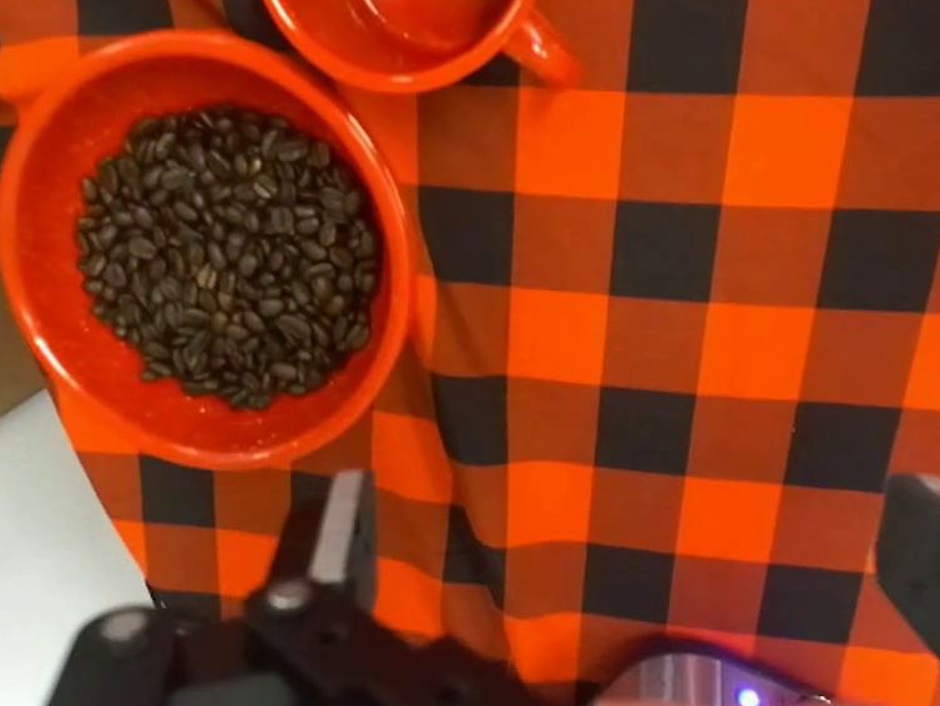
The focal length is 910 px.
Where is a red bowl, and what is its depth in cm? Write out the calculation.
Pixel: (56, 288)
Opposite edges: (27, 109), (382, 385)
Span in the image = sqrt((382 - 27)^2 + (385 - 109)^2) = 450 px
True span ≈ 16.9 cm
Depth = focal length * true span / span in the image = 910 * 16.9 / 450 = 34.2 cm
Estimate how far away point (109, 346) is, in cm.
38.8
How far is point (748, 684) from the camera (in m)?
0.403
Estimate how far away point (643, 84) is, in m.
0.347
